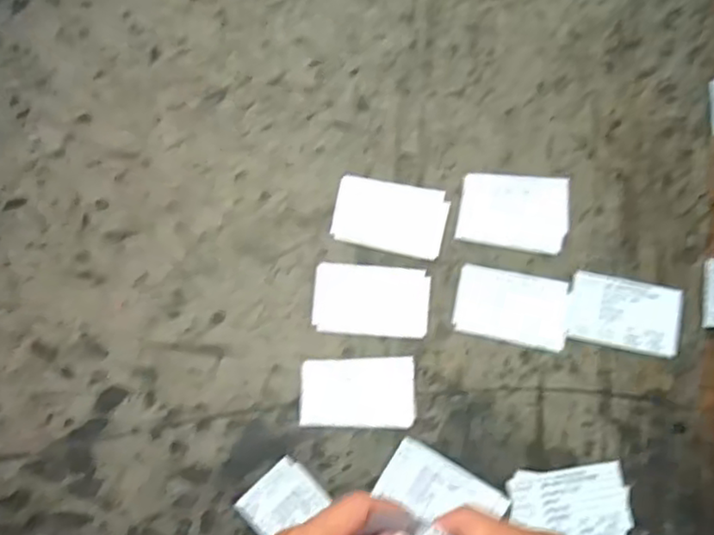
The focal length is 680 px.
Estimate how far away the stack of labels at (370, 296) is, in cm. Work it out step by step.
Opposite edges: (312, 298), (429, 306)
True size ~ 9.8 cm
Apparent size = sqrt((429 - 312)**2 + (306 - 298)**2) = 117 px
Depth = focal length * true size / apparent size = 680 * 9.8 / 117 = 57.0 cm
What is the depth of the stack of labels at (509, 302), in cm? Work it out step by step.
Opposite edges: (455, 298), (566, 317)
True size ~ 9.5 cm
Apparent size = sqrt((566 - 455)**2 + (317 - 298)**2) = 113 px
Depth = focal length * true size / apparent size = 680 * 9.5 / 113 = 57.2 cm
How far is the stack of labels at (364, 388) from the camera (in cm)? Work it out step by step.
Opposite edges: (299, 392), (414, 392)
True size ~ 9.4 cm
Apparent size = 414 - 299 = 115 px
Depth = focal length * true size / apparent size = 680 * 9.4 / 115 = 55.6 cm
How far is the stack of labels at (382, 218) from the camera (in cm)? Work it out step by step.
Opposite edges: (334, 205), (445, 228)
True size ~ 9.8 cm
Apparent size = sqrt((445 - 334)**2 + (228 - 205)**2) = 113 px
Depth = focal length * true size / apparent size = 680 * 9.8 / 113 = 59.0 cm
